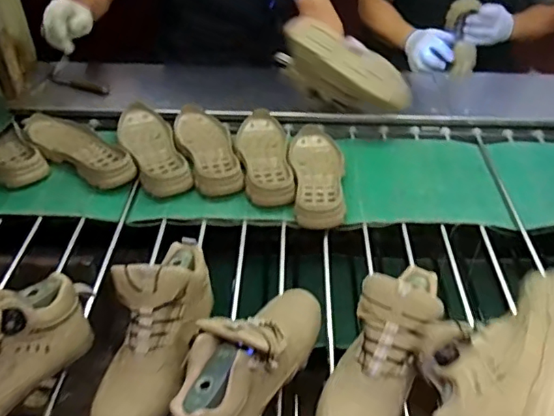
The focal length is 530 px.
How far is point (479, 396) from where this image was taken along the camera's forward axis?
20.03 inches

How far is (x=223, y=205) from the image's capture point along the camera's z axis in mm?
949

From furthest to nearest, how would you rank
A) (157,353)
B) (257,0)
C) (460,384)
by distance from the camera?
(257,0), (157,353), (460,384)

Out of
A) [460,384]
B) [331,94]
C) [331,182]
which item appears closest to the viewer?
[460,384]

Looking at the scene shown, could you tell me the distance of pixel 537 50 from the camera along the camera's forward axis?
2489 millimetres

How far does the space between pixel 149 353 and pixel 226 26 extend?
1.015 metres

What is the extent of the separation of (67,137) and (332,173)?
1.676ft

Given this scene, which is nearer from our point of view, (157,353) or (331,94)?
(157,353)

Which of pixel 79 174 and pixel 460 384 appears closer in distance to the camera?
pixel 460 384

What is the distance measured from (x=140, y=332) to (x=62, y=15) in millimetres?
802

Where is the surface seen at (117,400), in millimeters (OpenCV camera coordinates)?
(-179, 220, 592)

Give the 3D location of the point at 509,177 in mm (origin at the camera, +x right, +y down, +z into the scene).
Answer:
(469, -57, 1037)

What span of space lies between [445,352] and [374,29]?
102.3 cm

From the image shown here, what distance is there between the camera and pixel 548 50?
8.156 ft

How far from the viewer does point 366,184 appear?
0.997 metres

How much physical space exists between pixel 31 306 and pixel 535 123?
107.8 centimetres

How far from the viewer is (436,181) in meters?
1.022

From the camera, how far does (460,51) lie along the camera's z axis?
1.347m

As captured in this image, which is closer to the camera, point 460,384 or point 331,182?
point 460,384

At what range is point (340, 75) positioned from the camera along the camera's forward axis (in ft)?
3.503

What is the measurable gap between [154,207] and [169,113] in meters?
0.261

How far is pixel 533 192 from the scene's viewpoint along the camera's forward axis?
99.5cm

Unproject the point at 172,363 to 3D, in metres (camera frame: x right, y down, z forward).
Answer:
(-0.123, 0.187, 0.620)
